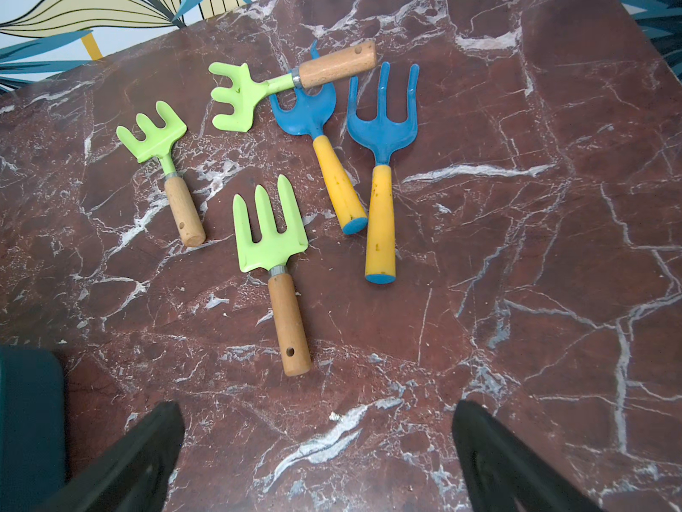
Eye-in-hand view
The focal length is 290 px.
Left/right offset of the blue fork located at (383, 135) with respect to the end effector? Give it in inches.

Something like 2.6 in right.

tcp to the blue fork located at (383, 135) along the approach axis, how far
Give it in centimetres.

The blue fork located at (383, 135) is 24.3 cm ahead.

